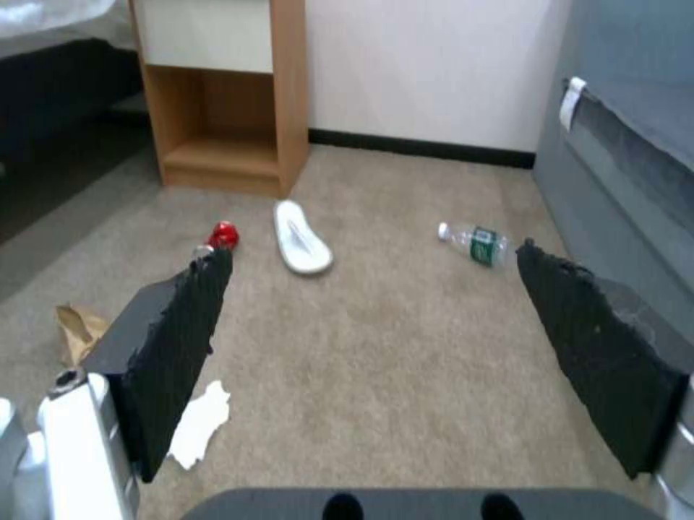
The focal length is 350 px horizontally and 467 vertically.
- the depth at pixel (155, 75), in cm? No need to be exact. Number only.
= 99
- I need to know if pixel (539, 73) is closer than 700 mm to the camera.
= nope
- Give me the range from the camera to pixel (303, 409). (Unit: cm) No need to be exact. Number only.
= 56
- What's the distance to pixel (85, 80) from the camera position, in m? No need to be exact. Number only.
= 0.90
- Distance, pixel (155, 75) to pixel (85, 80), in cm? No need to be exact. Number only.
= 16
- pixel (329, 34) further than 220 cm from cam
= nope
